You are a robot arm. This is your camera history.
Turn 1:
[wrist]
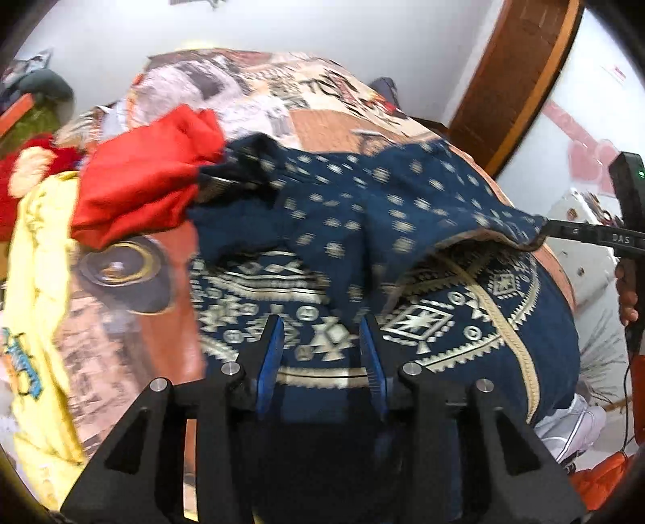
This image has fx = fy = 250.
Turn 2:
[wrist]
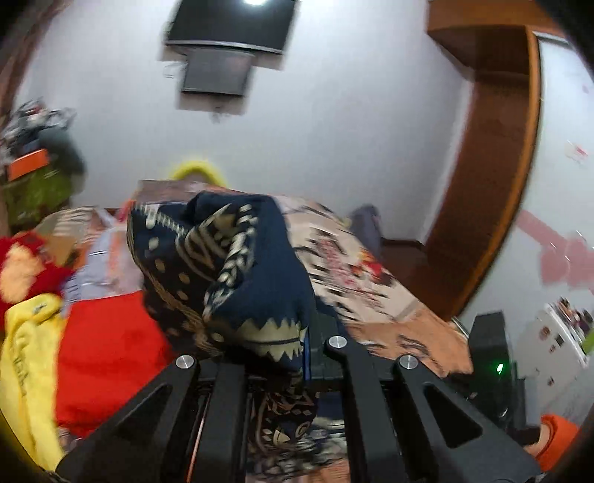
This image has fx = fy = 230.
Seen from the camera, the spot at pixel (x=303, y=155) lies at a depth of 139.8 centimetres.
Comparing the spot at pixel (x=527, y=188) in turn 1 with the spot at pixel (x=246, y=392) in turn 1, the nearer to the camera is the spot at pixel (x=246, y=392) in turn 1.
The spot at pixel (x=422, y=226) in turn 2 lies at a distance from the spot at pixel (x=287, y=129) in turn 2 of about 163.2 centimetres.
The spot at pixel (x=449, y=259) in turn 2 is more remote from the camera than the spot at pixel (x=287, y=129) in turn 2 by 43.0 centimetres.
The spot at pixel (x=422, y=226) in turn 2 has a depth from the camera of 205.9 centimetres.
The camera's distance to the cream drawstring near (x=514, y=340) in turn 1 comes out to 12.8 centimetres.
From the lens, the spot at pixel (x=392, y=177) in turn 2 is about 166.6 centimetres away.
